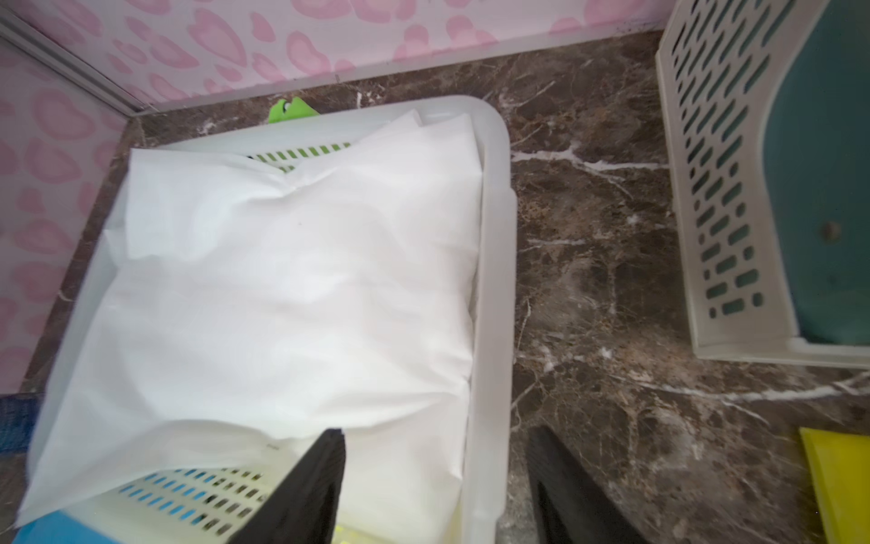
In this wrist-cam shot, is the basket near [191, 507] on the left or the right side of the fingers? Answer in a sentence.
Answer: Relative to the end effector, the basket near [191, 507] falls on the left.
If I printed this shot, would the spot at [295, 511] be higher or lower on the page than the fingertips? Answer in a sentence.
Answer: In the shot, the spot at [295, 511] appears lower than the fingertips.
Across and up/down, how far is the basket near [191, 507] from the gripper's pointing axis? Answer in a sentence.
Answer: To center the basket near [191, 507] on the tool axis, the gripper moves 15.5 cm left and 12.5 cm down.
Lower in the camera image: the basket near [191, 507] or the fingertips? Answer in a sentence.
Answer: The basket near [191, 507] is lower in the camera image.
